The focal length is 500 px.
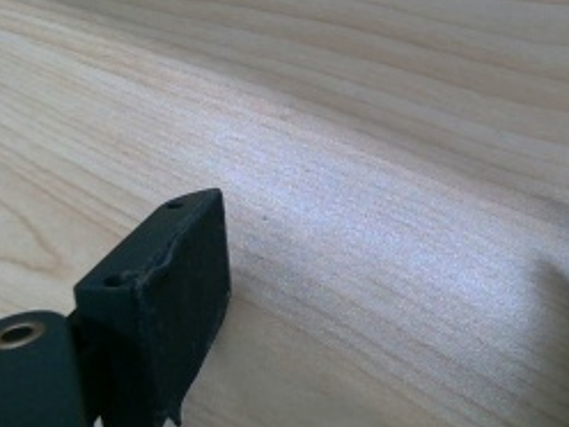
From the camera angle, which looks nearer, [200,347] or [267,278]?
[200,347]

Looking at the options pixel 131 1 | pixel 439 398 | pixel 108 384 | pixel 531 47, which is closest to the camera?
pixel 108 384

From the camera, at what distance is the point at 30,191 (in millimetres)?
126

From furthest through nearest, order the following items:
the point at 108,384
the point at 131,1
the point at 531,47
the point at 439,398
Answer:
1. the point at 131,1
2. the point at 531,47
3. the point at 439,398
4. the point at 108,384

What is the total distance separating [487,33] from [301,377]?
0.338ft

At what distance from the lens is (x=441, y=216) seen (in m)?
0.108

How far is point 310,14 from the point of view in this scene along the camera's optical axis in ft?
0.466

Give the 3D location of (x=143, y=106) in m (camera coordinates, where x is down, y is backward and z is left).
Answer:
(-0.027, -0.134, 0.035)

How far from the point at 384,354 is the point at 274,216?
0.039 metres

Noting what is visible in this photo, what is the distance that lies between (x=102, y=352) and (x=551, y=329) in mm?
81

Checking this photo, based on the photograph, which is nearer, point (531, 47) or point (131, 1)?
point (531, 47)

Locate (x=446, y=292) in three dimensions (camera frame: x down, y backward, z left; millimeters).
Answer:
(17, -100, -34)

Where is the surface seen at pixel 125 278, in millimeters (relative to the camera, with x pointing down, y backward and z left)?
(8, -65, 19)

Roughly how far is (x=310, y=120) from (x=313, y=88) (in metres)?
0.010

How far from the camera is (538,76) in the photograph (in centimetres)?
12.2

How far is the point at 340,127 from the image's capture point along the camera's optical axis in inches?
4.84

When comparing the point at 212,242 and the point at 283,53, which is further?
the point at 283,53

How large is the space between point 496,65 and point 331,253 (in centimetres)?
6.9

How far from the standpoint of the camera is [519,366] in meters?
0.092

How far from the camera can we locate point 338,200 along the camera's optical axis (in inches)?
4.48

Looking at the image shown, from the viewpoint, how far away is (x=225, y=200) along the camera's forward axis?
11.8cm

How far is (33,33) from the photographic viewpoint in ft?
0.496

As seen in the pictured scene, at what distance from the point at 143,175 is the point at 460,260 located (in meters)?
0.076
